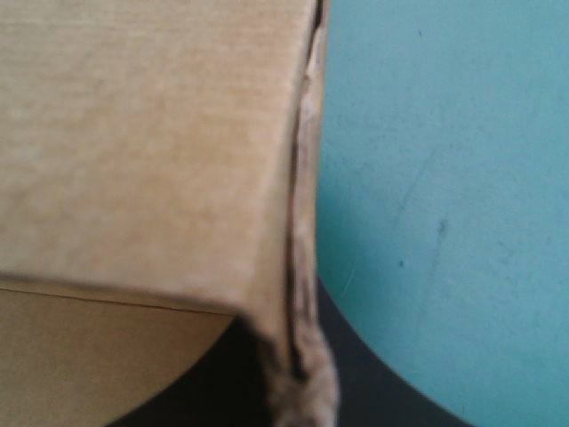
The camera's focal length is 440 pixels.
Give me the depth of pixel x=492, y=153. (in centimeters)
30.7 centimeters.
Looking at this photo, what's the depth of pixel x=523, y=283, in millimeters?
296 millimeters.
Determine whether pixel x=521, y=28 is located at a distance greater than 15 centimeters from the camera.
Yes.
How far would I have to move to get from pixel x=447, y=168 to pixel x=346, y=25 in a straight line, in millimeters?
131 millimeters.
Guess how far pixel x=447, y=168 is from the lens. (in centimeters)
31.1 centimeters.
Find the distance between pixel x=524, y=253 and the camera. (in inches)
11.7 inches.
